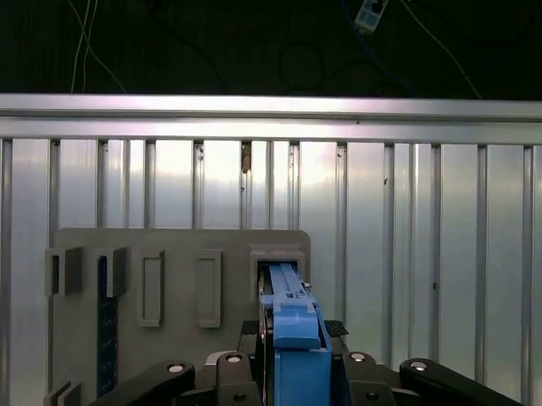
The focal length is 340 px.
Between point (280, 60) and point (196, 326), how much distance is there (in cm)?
100.4

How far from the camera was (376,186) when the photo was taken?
0.920 ft

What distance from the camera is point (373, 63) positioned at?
1.093m

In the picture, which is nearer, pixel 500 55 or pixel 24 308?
pixel 24 308

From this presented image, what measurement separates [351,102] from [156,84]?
38.32 inches

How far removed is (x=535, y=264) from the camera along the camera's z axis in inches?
11.05

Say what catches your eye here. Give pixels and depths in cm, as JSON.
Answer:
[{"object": "disk", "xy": [297, 339], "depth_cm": 11.7}]

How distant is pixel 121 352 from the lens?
26.8 cm

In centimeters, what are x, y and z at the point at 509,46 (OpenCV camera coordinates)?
(79.6, -53.3, 110.1)

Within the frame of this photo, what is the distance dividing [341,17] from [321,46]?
0.383ft

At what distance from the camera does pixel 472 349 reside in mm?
279

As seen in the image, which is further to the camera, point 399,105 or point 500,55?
point 500,55

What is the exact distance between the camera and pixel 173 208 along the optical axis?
278mm

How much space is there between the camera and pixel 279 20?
108.7 cm

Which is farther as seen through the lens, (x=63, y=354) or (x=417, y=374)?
(x=63, y=354)

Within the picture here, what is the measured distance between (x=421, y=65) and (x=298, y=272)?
1.121 metres

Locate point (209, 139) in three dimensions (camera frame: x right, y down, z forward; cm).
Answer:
(-4.9, -5.6, 27.9)

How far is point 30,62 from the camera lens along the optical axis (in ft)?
3.607
